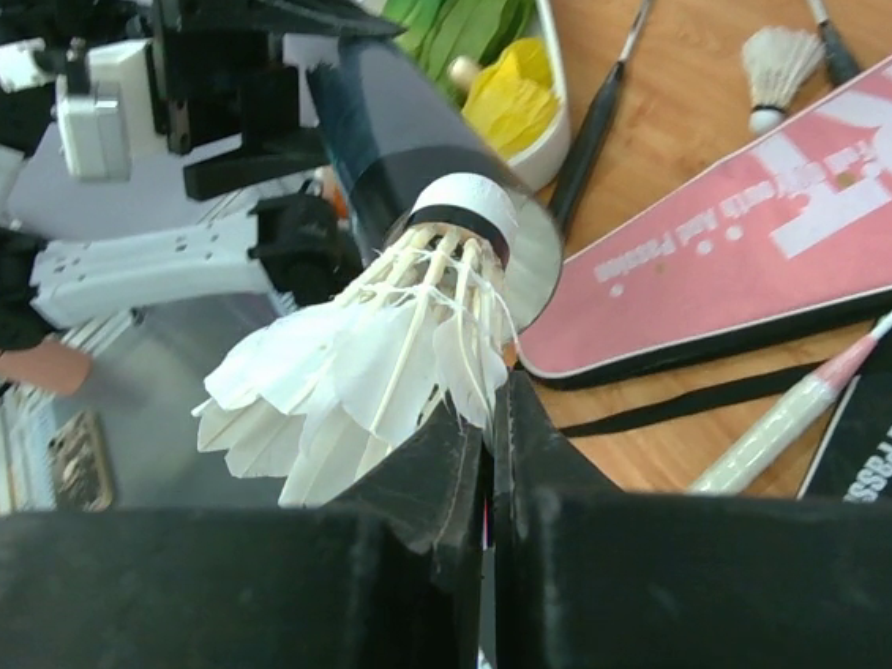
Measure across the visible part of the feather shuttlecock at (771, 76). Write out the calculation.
Physical size ≈ 5.3 cm
Edge pixels: (742, 57), (795, 92)
Size in pixels = √((795 - 742)² + (92 - 57)²) = 64 px
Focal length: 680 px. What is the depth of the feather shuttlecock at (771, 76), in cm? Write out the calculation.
Distance = focal length · physical size / size in pixels = 680 · 5.3 / 64 = 56.3 cm
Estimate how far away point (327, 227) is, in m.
0.597
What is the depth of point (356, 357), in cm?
12.2
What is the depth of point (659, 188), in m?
0.610
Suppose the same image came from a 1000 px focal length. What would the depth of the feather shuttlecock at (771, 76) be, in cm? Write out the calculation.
Distance = focal length · physical size / size in pixels = 1000 · 5.3 / 64 = 82.8 cm
